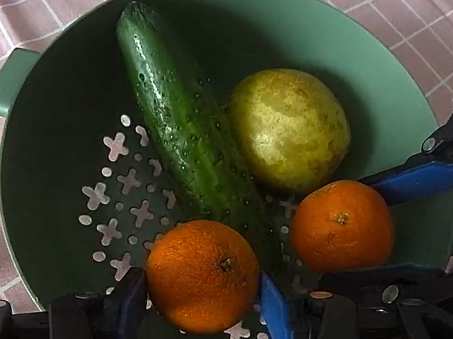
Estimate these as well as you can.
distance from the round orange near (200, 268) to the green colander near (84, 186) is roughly 10.9 cm
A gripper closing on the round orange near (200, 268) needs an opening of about 3.8 cm.
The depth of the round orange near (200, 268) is 13.4 cm.
